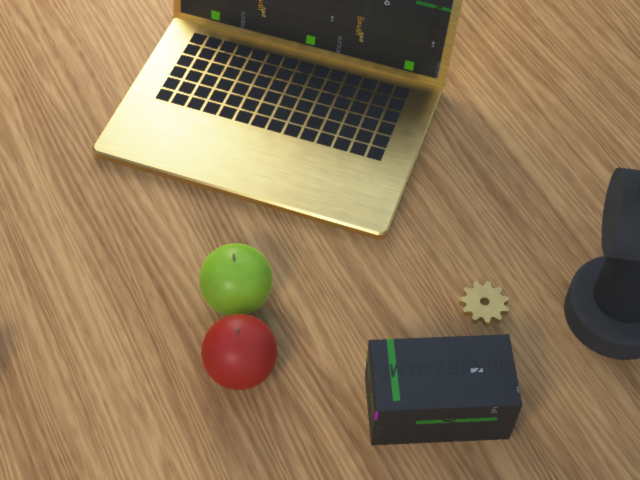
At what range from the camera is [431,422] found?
35.66 inches

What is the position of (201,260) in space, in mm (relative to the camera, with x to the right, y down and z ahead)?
(-119, 21, 1052)

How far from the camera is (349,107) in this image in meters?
1.160

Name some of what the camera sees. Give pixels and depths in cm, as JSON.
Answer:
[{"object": "laptop", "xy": [290, 103], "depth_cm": 116.1}]

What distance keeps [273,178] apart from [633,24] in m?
0.498

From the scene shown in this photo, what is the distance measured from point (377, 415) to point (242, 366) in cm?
12.8

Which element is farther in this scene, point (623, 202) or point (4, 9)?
point (4, 9)

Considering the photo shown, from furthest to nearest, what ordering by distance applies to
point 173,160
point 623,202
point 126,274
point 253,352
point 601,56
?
point 601,56
point 173,160
point 126,274
point 253,352
point 623,202

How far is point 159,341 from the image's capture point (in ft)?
3.270

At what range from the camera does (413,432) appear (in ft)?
3.019

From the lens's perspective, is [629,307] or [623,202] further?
[629,307]

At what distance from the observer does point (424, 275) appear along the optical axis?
1046mm

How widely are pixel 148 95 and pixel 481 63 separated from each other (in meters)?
0.386

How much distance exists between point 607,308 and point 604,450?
0.130 m

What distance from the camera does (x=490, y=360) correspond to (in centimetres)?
91.2

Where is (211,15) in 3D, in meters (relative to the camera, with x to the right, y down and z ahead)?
(-0.127, -0.262, 1.221)

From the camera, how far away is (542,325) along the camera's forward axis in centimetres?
101.4

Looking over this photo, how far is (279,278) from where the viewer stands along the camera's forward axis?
104.1 cm
